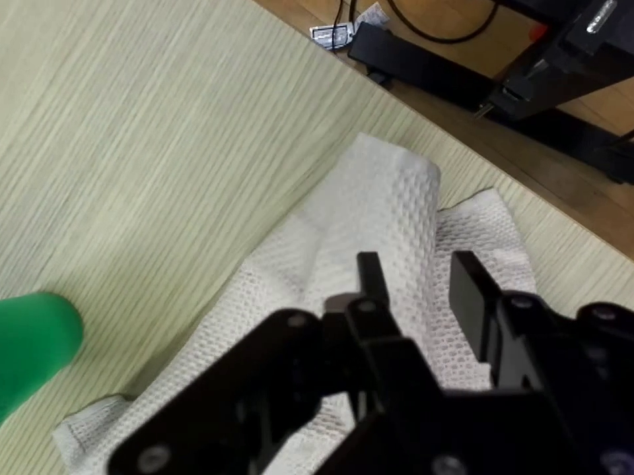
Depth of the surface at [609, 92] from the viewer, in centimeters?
93.6 cm
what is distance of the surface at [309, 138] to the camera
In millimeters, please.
321 mm
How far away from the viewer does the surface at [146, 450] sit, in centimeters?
8.2 cm
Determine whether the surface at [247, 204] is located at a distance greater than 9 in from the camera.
yes
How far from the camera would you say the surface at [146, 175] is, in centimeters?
33.6 cm
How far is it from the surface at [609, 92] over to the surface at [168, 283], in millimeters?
960 mm
